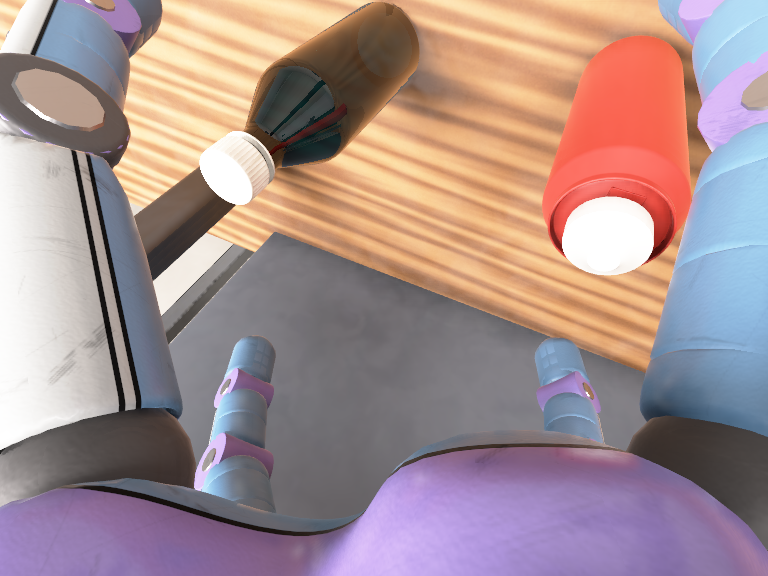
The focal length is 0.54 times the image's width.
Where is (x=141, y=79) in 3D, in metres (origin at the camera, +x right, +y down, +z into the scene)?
(-0.270, -0.232, 0.476)

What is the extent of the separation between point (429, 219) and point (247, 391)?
30.2 centimetres

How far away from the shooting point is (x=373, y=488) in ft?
1.223

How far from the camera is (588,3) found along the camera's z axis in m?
0.270

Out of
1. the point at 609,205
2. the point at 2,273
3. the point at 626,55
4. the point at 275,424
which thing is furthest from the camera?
the point at 275,424

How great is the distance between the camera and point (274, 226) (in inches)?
22.12

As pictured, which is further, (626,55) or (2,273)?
(626,55)

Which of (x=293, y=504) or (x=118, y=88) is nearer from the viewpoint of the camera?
(x=118, y=88)

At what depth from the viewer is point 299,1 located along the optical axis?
0.344m

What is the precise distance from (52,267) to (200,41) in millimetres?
443

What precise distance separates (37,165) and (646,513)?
83 mm

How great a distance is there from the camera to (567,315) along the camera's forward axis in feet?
1.508

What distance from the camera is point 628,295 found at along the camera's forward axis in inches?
16.14

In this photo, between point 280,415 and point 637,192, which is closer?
point 637,192

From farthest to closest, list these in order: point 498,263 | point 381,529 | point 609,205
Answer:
point 498,263
point 609,205
point 381,529

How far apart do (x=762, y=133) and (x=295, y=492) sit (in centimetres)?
38.5

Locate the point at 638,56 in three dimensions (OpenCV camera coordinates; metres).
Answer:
(0.142, -0.129, 0.238)

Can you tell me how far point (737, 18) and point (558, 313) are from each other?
40.9 centimetres

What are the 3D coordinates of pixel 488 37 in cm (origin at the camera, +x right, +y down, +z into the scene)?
(7.5, -18.0, 30.7)

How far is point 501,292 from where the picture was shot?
47.6cm

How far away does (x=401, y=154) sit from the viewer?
405 mm

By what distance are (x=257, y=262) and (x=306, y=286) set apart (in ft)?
0.240

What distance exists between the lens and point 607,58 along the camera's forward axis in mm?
253
